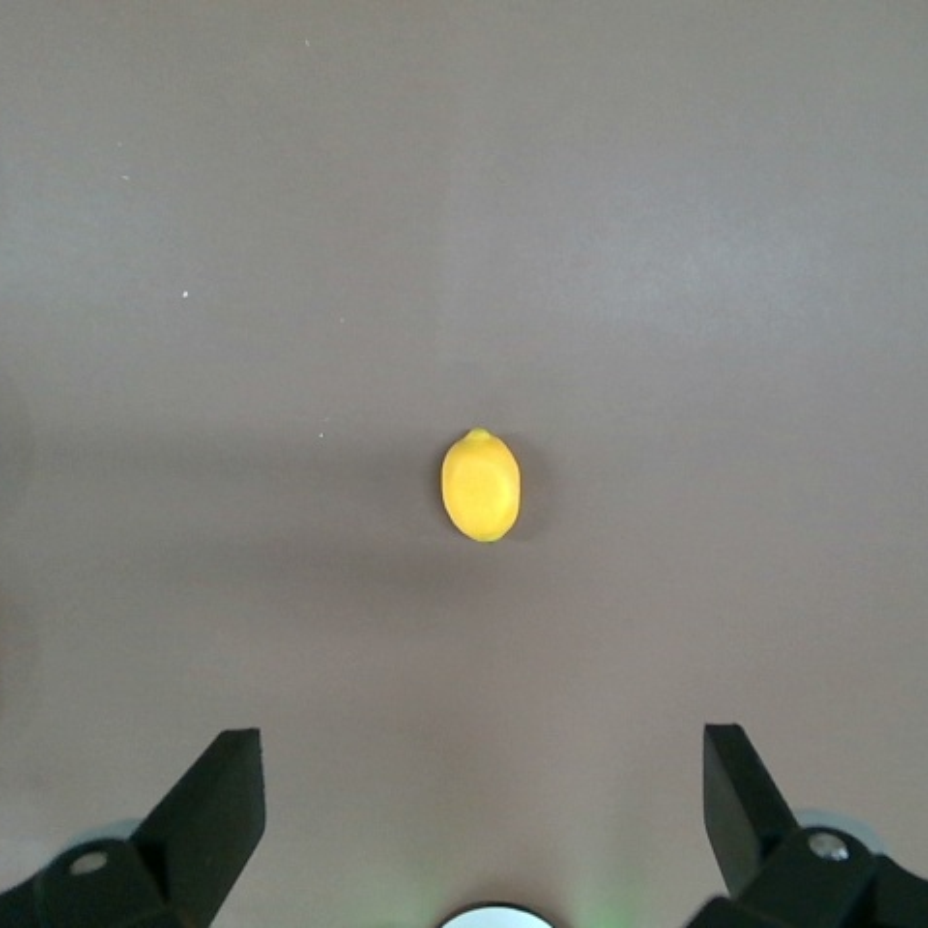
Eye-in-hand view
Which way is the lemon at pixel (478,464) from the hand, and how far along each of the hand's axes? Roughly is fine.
Left: 28 millimeters / up: 12 millimeters / forward: 427 millimeters.
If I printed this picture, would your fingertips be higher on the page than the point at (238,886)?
Yes.
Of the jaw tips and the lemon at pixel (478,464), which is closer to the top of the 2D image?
The lemon at pixel (478,464).
